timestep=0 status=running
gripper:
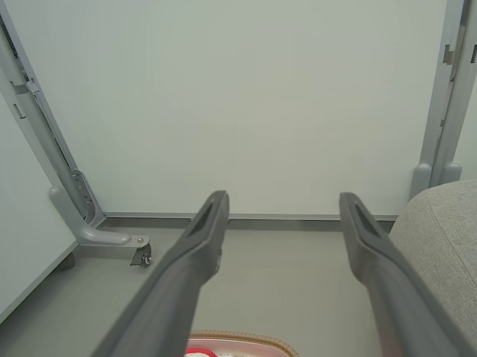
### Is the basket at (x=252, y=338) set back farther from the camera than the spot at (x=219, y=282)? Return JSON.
{"estimate": false}

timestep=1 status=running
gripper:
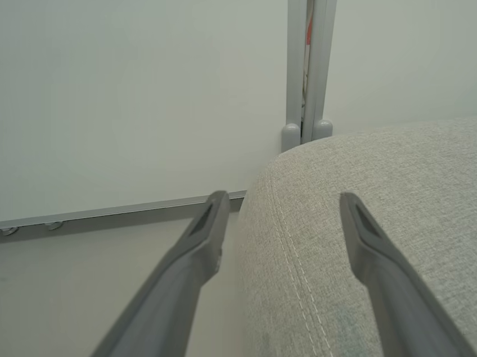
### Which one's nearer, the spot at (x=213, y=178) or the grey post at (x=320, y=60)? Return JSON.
{"estimate": "grey post at (x=320, y=60)"}

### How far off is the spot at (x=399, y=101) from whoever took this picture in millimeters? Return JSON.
{"estimate_mm": 553}

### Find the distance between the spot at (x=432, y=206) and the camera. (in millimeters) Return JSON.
{"estimate_mm": 176}

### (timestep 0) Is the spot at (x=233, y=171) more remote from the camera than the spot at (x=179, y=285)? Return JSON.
{"estimate": true}

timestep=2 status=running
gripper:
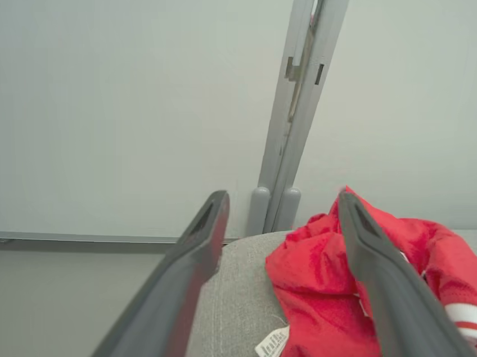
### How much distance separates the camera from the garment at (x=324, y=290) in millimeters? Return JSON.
{"estimate_mm": 217}

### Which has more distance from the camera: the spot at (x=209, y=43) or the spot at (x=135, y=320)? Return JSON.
{"estimate": "spot at (x=209, y=43)"}

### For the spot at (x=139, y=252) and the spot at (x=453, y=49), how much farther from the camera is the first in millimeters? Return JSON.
{"estimate_mm": 265}

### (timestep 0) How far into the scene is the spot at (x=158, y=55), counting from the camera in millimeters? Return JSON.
{"estimate_mm": 662}

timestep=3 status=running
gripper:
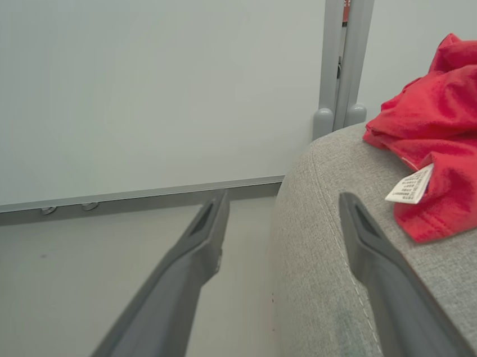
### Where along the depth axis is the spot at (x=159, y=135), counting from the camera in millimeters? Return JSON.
{"estimate_mm": 572}

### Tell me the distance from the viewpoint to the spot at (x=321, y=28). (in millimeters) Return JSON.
{"estimate_mm": 452}

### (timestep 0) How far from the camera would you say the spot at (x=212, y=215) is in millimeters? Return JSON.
{"estimate_mm": 98}

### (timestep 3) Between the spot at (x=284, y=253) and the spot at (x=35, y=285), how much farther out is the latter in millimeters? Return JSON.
{"estimate_mm": 343}

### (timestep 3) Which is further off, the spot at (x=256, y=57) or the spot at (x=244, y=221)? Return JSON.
{"estimate": "spot at (x=244, y=221)"}

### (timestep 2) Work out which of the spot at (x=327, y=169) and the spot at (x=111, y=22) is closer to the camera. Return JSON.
{"estimate": "spot at (x=111, y=22)"}

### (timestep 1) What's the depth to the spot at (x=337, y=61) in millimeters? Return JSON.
{"estimate_mm": 500}

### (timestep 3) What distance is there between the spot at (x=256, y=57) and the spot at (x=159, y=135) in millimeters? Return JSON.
{"estimate_mm": 242}

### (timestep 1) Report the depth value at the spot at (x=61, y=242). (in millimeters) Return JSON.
{"estimate_mm": 684}

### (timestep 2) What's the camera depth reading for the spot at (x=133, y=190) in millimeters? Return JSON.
{"estimate_mm": 592}

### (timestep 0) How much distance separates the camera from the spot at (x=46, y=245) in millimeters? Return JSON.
{"estimate_mm": 769}

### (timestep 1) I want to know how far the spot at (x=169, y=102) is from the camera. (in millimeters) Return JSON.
{"estimate_mm": 520}

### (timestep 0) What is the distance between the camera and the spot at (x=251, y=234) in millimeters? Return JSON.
{"estimate_mm": 873}

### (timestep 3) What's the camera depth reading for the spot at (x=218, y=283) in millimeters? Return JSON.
{"estimate_mm": 534}

